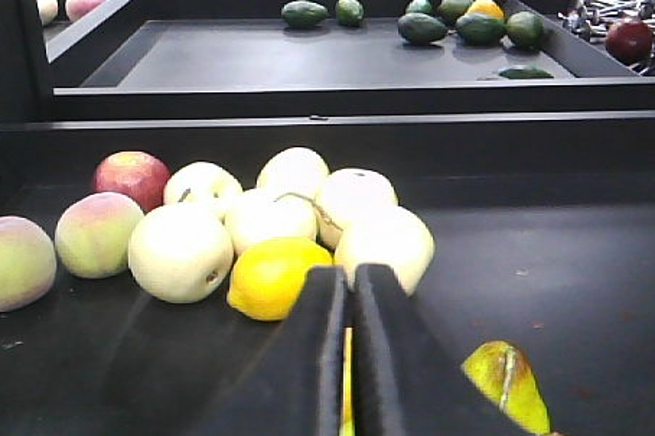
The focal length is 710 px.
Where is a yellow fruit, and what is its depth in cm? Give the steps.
Location: (269, 273)
Endpoints: (241, 311), (303, 238)
Apparent span = √((303 - 241)² + (311 - 238)²) = 96 px
Real span ≈ 7.6 cm
Distance = focal length · real span / apparent span = 710 · 7.6 / 96 = 56.2 cm
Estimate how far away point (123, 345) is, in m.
0.56
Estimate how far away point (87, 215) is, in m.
0.64
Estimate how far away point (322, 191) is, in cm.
67.5
